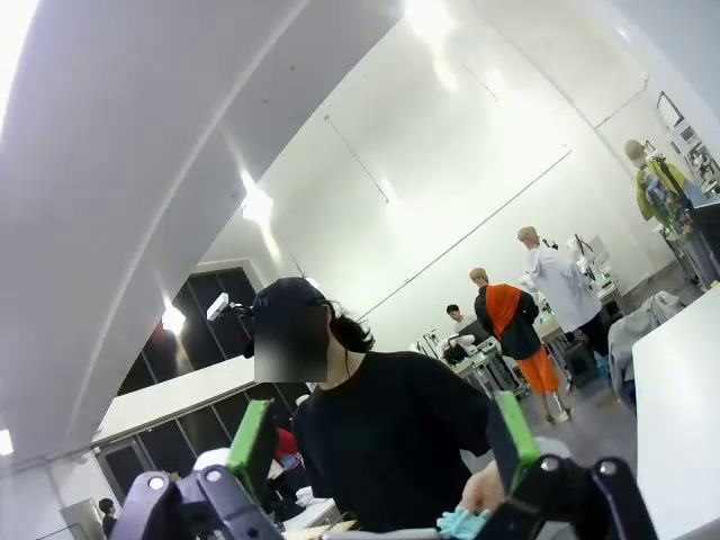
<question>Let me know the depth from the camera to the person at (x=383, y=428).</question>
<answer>85.6 cm</answer>
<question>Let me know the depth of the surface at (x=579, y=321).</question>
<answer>278.8 cm</answer>
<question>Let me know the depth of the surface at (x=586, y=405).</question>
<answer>309.3 cm</answer>
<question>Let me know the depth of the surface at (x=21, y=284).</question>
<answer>163.8 cm</answer>
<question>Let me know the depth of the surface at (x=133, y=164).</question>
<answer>153.2 cm</answer>
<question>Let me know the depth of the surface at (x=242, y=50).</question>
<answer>135.7 cm</answer>
